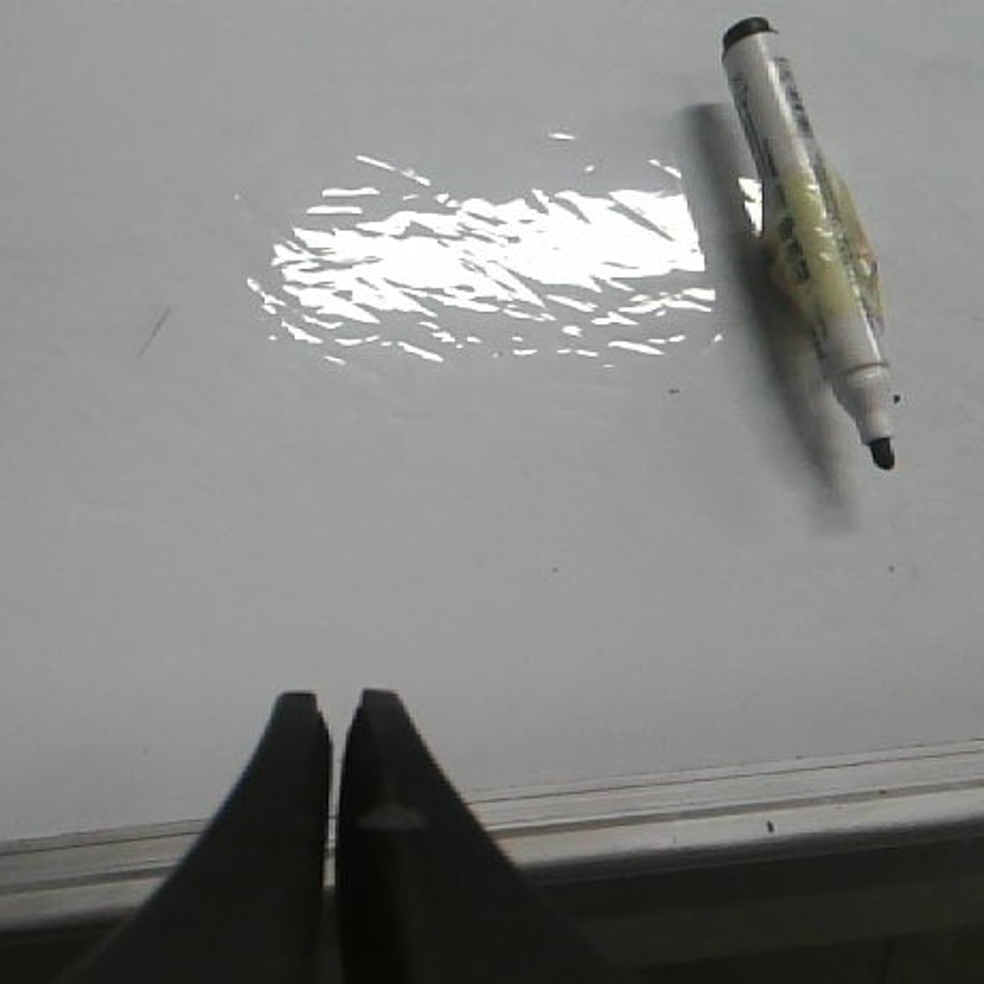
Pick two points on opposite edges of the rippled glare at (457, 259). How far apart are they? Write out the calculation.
Physical span: about 12.6 cm
Edge pixels: (272, 259), (703, 259)
Apparent span = 703 - 272 = 431 px
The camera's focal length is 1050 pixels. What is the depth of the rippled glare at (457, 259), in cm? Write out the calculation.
Depth = focal length * physical span / apparent span = 1050 * 12.6 / 431 = 30.7 cm
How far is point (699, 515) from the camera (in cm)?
28.6
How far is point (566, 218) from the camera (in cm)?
31.3
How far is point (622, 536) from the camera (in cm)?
28.4
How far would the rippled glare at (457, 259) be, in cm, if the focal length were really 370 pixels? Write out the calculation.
Depth = focal length * physical span / apparent span = 370 * 12.6 / 431 = 10.8 cm
